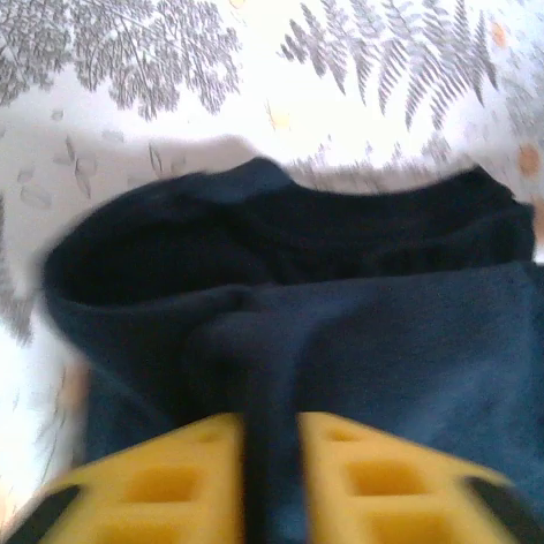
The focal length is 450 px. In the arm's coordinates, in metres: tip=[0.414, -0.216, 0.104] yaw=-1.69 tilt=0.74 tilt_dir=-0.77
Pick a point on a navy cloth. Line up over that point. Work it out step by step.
Navy cloth: pixel (485, 354)
Spot straight below the gripper: (163, 384)
Offset right in the picture ≈ 0.092 m
Offset up in the picture ≈ 0.010 m
Picture right, in the arm's axes = (cos(yaw), sin(yaw)) = (cos(-1.69), sin(-1.69)) = (-0.119, -0.993)
Picture up, in the arm's axes = (-sin(yaw), cos(yaw)) = (0.993, -0.119)
Move = offset right × picture right + offset up × picture up = 0.092 × (-0.119, -0.993) + 0.010 × (0.993, -0.119) = (-0.001, -0.093) m
Target = tip + move = (0.414, -0.216) + (-0.001, -0.093) = (0.413, -0.309) m
Distance to move = √((-0.001)² + (-0.093)²) = 0.093 m
Lined up before the move (within 0.02 m)? 0.093 ≥ 0.02, so no
